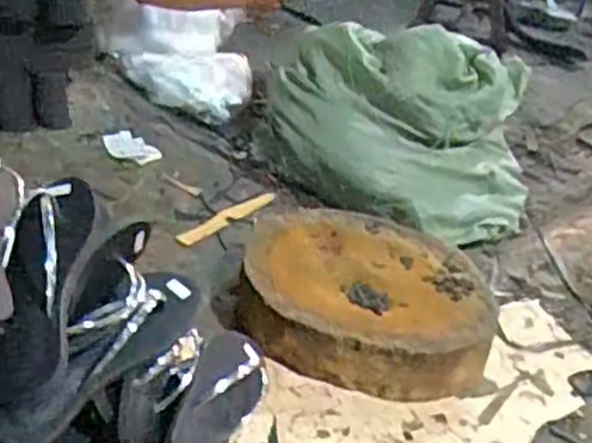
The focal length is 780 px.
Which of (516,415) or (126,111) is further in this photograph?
(126,111)

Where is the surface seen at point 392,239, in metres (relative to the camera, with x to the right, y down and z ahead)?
(0.147, 0.027, 1.206)

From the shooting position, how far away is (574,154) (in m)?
1.853

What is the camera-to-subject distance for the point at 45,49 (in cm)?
176.9

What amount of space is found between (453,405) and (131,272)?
470mm

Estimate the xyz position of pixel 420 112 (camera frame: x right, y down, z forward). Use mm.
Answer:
(222, -195, 1402)

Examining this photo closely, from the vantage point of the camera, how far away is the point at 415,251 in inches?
46.79

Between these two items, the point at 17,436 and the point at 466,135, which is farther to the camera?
the point at 466,135

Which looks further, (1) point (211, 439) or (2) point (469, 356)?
(2) point (469, 356)

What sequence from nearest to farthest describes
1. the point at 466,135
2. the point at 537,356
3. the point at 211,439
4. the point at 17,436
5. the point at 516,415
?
the point at 17,436, the point at 211,439, the point at 516,415, the point at 537,356, the point at 466,135

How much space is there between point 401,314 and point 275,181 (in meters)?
0.538

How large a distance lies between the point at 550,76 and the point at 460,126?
92.4 cm

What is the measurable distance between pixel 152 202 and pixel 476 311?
1.921 feet

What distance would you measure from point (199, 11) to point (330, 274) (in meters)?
1.027

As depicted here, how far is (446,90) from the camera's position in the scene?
1.419 meters

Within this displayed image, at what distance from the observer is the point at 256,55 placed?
2379 mm

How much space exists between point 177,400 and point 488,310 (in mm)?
476

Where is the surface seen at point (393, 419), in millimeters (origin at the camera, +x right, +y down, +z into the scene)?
(119, 242, 964)

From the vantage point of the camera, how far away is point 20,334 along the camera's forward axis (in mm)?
645

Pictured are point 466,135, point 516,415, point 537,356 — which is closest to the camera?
point 516,415

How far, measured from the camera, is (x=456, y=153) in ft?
4.962

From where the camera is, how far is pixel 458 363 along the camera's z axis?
1009mm

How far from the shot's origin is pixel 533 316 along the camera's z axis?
1218 mm
